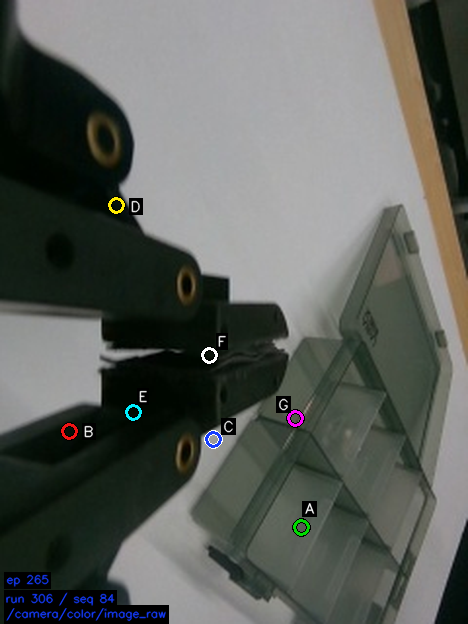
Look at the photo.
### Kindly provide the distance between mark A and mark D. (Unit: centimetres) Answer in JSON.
{"result_cm": 21.3}

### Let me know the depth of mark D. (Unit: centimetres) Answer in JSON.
{"result_cm": 6.8}

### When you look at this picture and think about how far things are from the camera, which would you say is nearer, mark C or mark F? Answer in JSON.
{"result": "mark F"}

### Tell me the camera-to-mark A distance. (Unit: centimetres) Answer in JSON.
{"result_cm": 22.5}

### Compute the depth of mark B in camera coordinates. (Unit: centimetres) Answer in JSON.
{"result_cm": 7.2}

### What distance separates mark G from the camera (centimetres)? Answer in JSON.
{"result_cm": 22.1}

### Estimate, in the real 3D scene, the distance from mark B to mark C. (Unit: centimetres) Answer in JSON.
{"result_cm": 15.6}

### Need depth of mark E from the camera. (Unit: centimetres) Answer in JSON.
{"result_cm": 7.9}

